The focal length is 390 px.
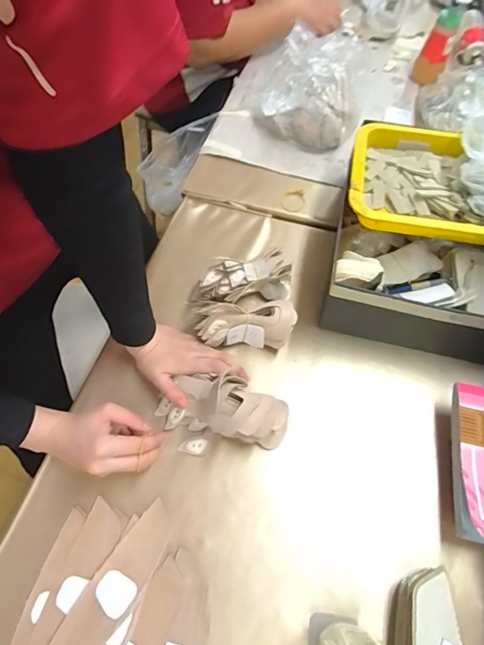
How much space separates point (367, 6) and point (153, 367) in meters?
1.066

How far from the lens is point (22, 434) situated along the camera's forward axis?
1.444 ft

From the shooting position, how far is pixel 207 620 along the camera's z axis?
1.302 ft

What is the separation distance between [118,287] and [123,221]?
0.093 metres

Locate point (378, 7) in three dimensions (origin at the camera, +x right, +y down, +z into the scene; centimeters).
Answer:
(33.5, -77.0, 96.3)

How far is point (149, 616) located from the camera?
0.392 meters

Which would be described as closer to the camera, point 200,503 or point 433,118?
point 200,503

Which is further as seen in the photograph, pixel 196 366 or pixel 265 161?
pixel 265 161

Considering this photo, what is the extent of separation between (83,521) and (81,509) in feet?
0.048

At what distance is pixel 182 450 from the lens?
48.5 cm

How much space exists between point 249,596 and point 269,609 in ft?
0.077

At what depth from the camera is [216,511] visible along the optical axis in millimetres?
455

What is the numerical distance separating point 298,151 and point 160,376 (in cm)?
50.8

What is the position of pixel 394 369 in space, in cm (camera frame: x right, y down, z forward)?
(21.1, 6.5, 54.3)

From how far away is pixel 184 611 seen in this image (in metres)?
0.399

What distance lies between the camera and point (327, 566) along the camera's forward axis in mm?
444

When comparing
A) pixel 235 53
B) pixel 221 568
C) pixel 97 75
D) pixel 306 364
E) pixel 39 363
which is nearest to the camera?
pixel 97 75

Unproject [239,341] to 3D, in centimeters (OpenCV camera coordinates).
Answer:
(-0.3, 2.6, 54.9)

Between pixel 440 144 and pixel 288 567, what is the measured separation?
2.011 feet

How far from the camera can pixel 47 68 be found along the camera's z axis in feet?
0.672

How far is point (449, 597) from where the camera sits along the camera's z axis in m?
0.375

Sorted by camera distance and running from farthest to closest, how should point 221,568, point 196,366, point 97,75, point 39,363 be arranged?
point 39,363
point 196,366
point 221,568
point 97,75
